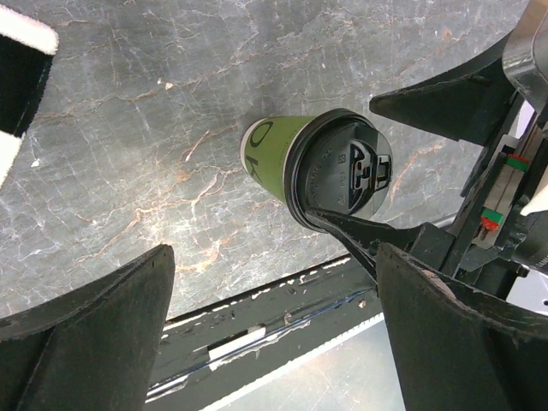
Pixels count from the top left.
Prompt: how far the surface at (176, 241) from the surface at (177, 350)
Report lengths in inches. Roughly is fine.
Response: 5 in.

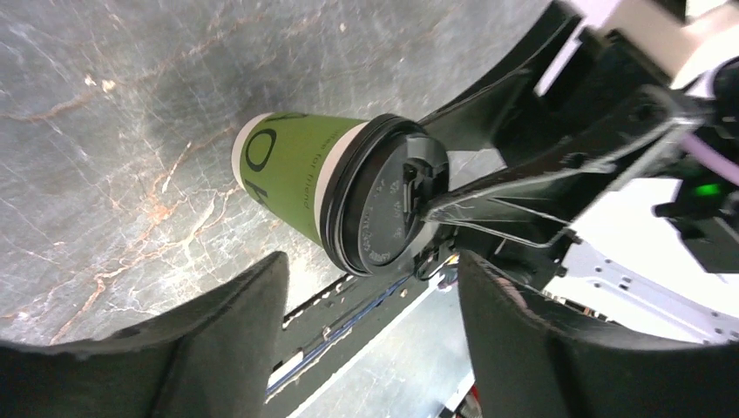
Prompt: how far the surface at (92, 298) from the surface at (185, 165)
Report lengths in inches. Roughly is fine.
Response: 3 in.

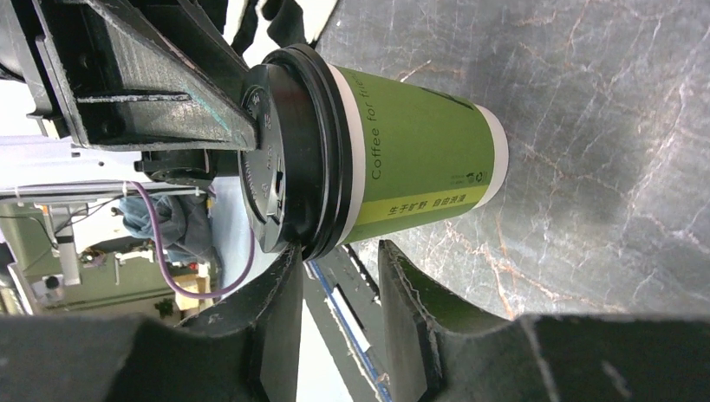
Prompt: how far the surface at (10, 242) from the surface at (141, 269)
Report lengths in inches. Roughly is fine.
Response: 197 in.

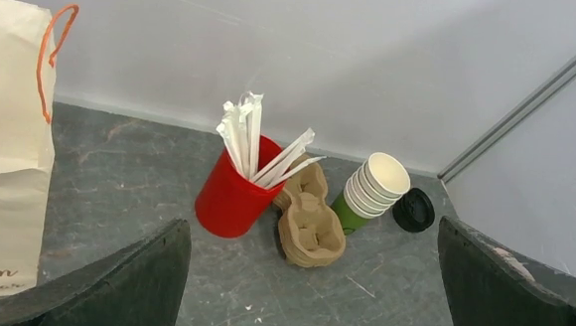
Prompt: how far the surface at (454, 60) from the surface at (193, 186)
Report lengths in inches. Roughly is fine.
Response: 22 in.

